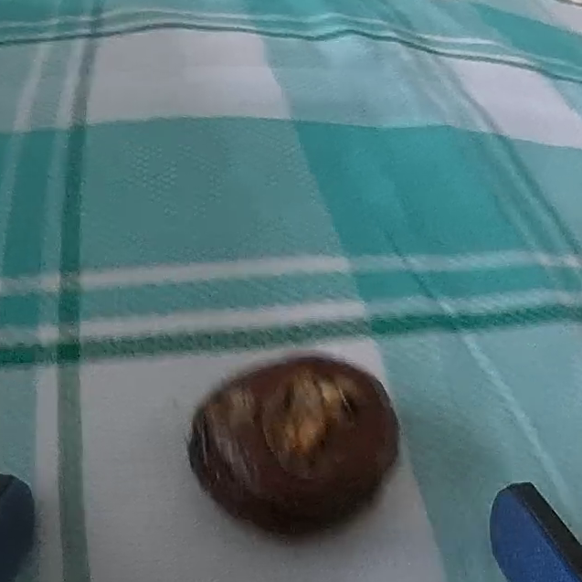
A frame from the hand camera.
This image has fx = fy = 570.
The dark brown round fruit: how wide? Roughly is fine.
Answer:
4 centimetres
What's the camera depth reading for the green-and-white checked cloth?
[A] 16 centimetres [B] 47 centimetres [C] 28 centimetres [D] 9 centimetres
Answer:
[A]
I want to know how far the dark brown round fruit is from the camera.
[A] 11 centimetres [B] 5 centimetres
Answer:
[A]
